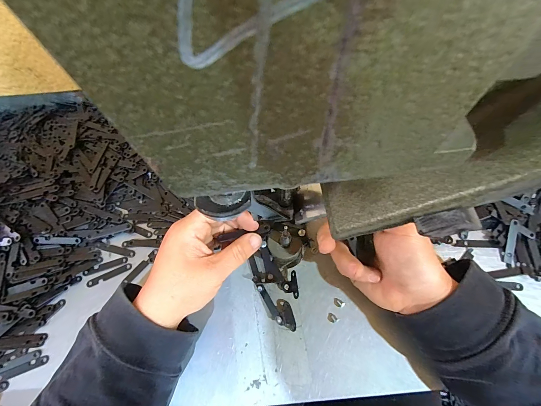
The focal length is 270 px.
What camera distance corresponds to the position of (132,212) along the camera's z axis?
33.7 centimetres

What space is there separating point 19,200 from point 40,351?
177mm

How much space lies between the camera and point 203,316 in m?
0.288

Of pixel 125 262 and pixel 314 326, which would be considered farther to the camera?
pixel 125 262

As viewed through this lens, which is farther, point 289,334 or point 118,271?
point 118,271

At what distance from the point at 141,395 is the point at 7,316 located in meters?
0.190

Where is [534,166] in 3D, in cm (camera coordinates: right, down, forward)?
(8.6, -1.2, 8.7)

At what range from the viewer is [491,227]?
309 mm

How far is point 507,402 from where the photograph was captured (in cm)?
19.9

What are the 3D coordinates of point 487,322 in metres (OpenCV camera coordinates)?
(0.166, 0.091, 0.204)

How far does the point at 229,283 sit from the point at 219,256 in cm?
8.0

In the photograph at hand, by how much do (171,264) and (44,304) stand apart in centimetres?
19.8

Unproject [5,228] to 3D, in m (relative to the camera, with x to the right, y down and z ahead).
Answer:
(-0.308, 0.030, 0.310)

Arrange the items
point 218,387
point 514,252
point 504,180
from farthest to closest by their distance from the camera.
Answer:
1. point 514,252
2. point 218,387
3. point 504,180

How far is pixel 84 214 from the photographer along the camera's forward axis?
0.329m

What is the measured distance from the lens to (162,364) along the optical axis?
0.733ft

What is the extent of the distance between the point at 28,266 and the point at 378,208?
379mm

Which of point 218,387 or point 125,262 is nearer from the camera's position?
point 218,387

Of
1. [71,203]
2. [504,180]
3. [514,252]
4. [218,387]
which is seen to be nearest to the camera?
[504,180]

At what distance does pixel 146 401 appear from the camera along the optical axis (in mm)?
222

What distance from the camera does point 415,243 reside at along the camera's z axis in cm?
21.3

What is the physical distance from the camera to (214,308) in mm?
289

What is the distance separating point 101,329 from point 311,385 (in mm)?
197
